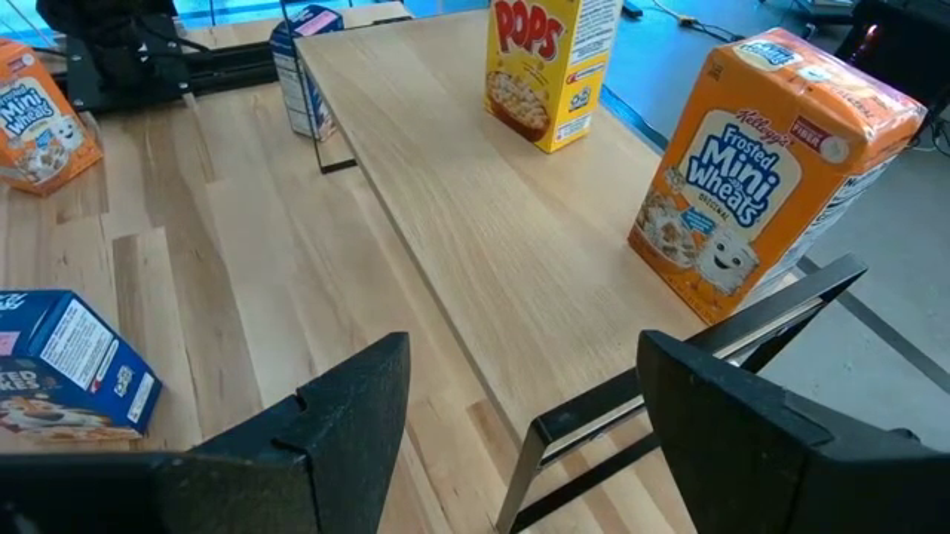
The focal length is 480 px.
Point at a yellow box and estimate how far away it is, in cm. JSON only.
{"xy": [549, 34], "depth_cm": 28.3}
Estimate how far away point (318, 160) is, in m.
0.54
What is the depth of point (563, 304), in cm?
25.6
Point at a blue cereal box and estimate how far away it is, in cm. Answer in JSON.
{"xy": [80, 386], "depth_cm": 27.5}
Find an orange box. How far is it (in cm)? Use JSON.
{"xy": [796, 128], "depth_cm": 18.1}
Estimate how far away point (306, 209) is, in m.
0.49
